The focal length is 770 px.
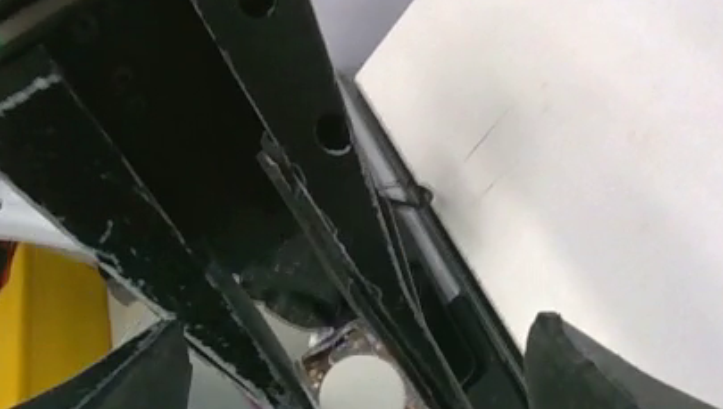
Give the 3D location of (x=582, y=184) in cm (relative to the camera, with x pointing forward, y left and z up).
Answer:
(49.4, -14.2, 1.2)

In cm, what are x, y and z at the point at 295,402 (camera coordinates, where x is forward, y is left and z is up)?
(16.9, 1.5, -4.4)

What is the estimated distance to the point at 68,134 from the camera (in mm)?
144

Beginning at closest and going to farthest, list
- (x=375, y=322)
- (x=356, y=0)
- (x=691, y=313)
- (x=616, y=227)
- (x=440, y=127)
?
(x=375, y=322) → (x=691, y=313) → (x=616, y=227) → (x=440, y=127) → (x=356, y=0)

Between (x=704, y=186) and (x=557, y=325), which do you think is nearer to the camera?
(x=557, y=325)

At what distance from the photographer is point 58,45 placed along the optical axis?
148 millimetres

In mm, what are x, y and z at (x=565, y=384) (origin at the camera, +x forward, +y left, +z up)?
(116, -31, -28)

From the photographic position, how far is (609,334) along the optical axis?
437 millimetres

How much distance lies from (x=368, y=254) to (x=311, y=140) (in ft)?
0.092

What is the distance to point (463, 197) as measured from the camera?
0.576 m

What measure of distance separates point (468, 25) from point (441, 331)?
0.267 m

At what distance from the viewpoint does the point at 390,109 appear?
0.693m

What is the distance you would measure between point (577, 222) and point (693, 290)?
9.4cm

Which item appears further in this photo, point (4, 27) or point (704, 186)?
point (704, 186)

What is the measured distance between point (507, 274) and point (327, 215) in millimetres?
364

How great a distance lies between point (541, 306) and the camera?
481mm

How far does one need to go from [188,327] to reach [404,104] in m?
0.534

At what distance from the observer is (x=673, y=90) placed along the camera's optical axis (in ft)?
1.533

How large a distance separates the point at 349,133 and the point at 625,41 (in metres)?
0.400

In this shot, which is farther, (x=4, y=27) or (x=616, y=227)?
(x=616, y=227)

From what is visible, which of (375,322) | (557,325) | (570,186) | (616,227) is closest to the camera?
(557,325)

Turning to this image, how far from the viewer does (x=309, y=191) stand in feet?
0.541

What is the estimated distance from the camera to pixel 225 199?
0.188 m
